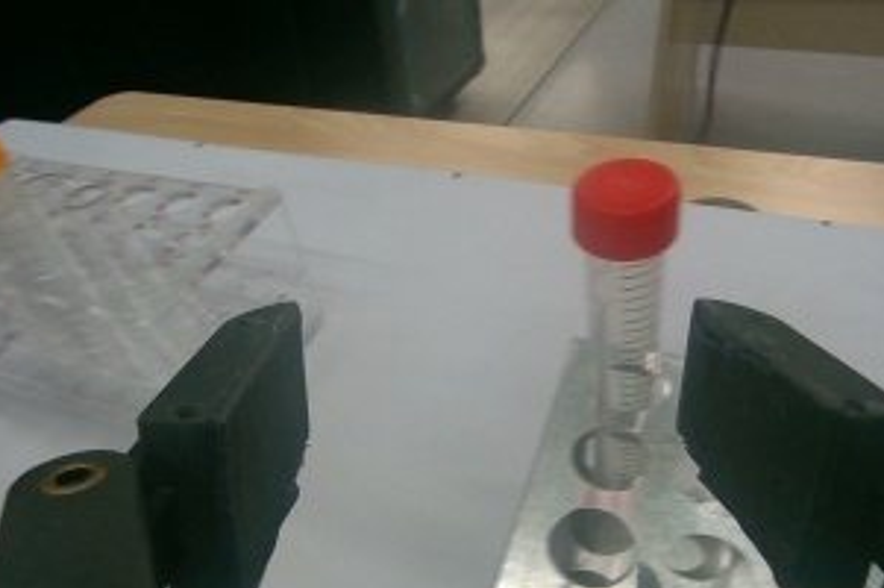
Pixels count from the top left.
[request] Would the red cap at x=624, y=216 go between two walls 0.3 inches apart? (Y/N)
[reply] N
[request] What distance is the red cap at x=624, y=216 from the camera at?
[reply] Roughly 4.7 inches
